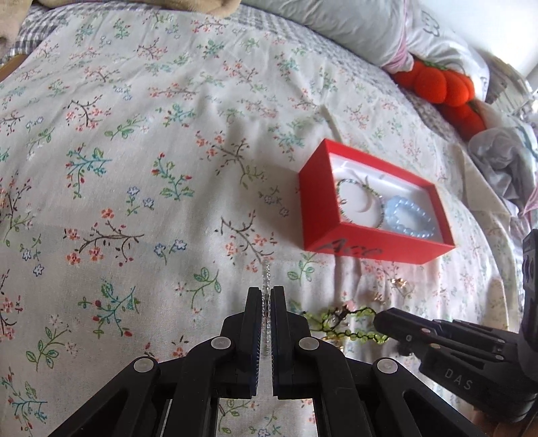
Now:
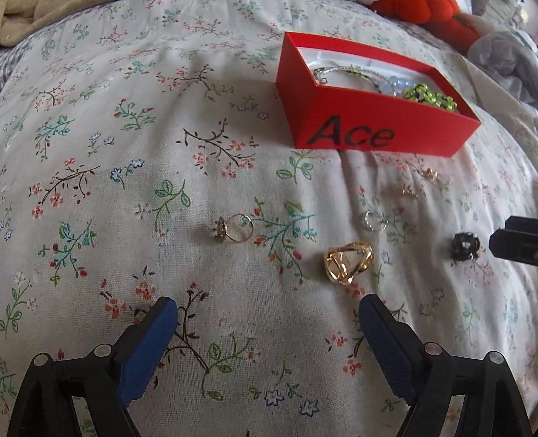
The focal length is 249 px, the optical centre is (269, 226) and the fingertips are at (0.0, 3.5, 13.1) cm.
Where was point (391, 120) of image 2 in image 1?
[383, 245]
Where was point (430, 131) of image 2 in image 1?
[410, 252]
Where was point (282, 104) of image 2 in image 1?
[300, 200]
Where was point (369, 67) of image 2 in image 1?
[380, 181]
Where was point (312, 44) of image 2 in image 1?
[341, 153]
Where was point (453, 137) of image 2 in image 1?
[427, 254]
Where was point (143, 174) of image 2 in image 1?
[185, 256]
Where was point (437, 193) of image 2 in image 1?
[400, 300]
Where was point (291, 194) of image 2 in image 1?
[295, 293]
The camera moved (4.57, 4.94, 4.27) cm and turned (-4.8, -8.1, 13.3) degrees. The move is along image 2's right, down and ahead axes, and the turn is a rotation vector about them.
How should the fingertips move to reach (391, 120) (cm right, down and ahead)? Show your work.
Match in image 1: (383, 245)
Lens distortion: too large to triangulate
Depth by eye ≈ 15.5 cm
Right of the camera ≈ 8.9 cm
Down from the camera ≈ -7.8 cm
From the fingertips = (right, down, depth) - fingertips = (8.9, -7.8, 15.5) - (0.0, 3.5, 13.1) = (8.9, -11.3, 2.4) cm
Between the fingers? no
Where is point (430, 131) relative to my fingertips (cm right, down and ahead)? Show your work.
Match in image 1: (410, 252)
Lens distortion: too large to triangulate
Depth by eye ≈ 16.6 cm
Right of the camera ≈ 13.5 cm
Down from the camera ≈ -7.9 cm
From the fingertips = (right, down, depth) - fingertips = (13.5, -7.9, 16.6) - (0.0, 3.5, 13.1) = (13.5, -11.4, 3.5) cm
Between the fingers? no
